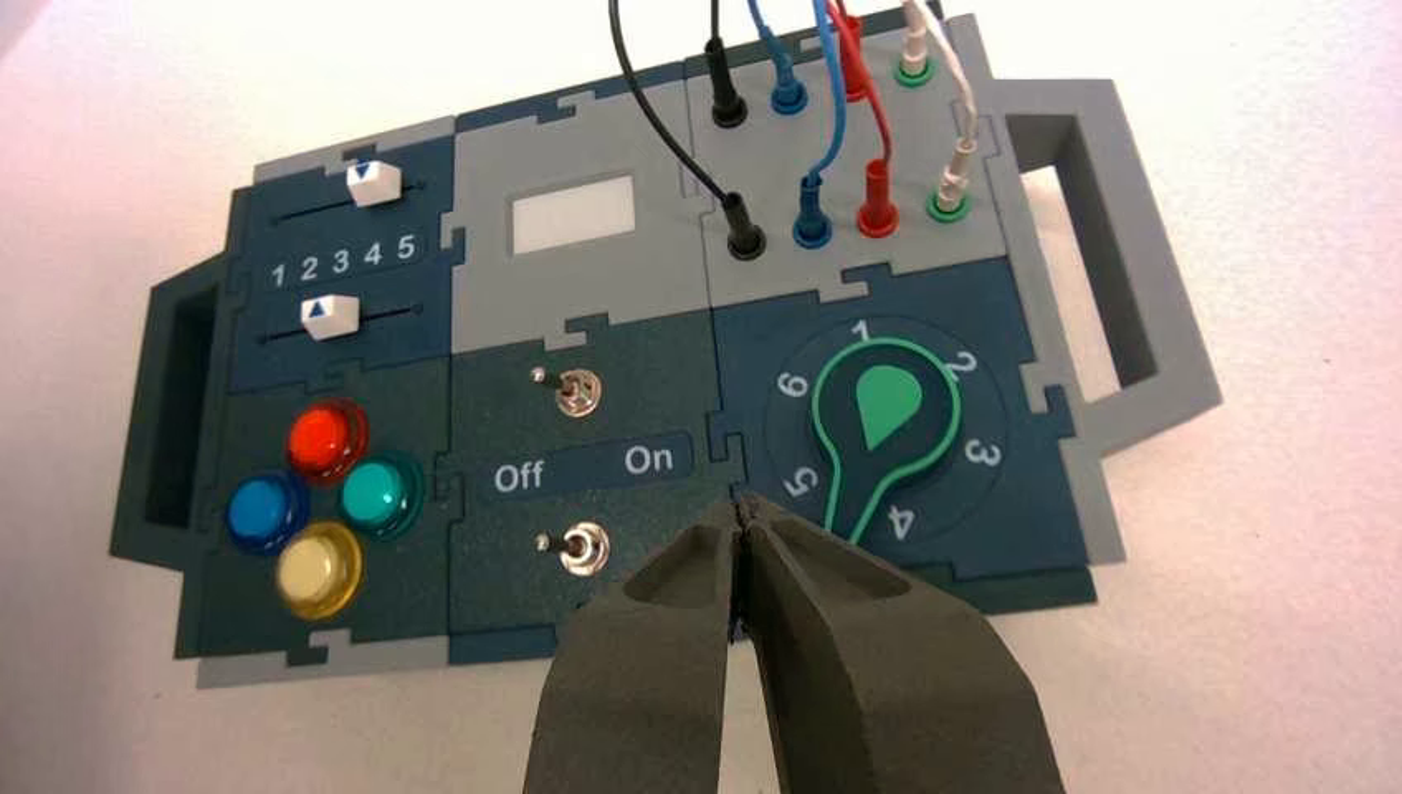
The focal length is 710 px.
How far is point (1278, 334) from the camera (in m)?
0.28
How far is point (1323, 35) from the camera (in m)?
0.31
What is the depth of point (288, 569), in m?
0.24
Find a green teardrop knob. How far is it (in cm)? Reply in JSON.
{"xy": [880, 424], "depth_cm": 19.6}
